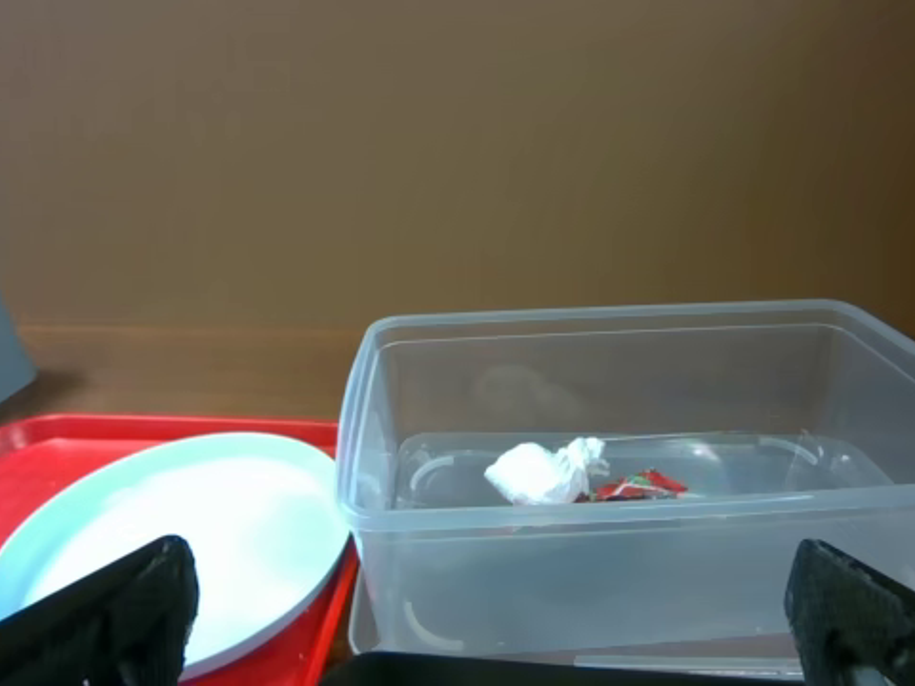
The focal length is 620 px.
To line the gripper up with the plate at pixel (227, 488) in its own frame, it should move 0.169m to the left and 0.176m down.
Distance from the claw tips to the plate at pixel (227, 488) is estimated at 0.344m.
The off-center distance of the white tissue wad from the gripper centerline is 0.026m to the right.
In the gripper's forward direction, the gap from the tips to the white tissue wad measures 0.225m.
